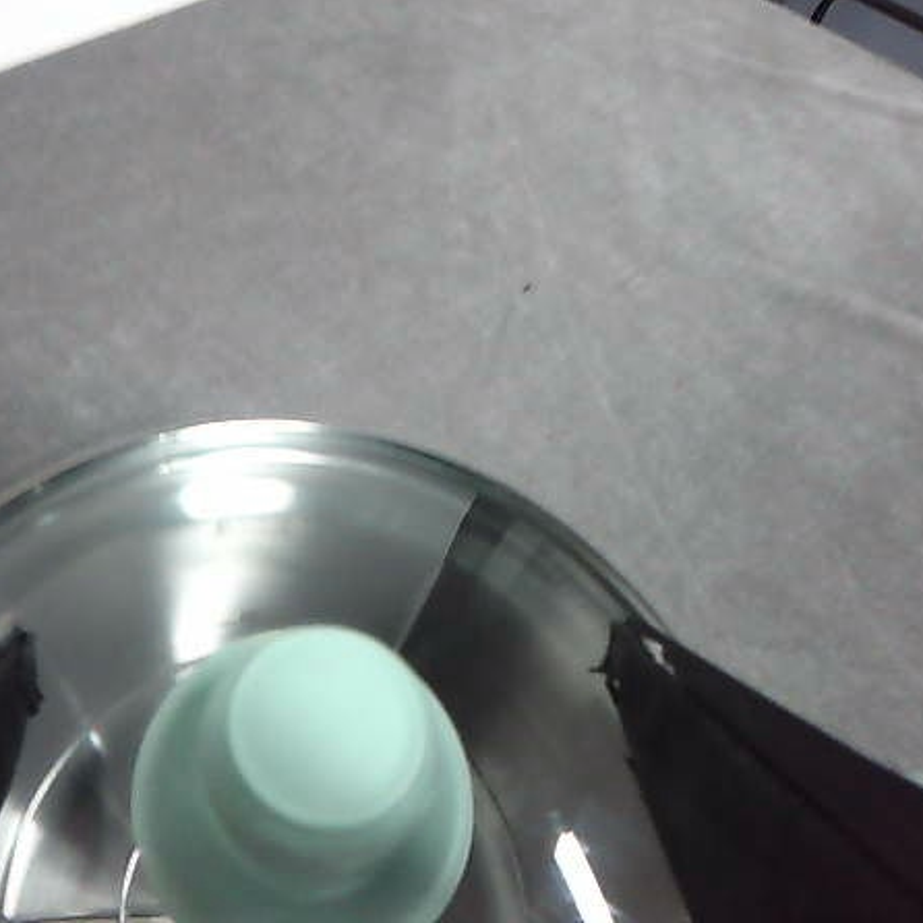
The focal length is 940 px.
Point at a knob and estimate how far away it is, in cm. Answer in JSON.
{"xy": [303, 772], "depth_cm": 12.0}
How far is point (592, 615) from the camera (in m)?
0.189
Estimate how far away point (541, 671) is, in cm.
19.0
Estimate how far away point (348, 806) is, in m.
0.120
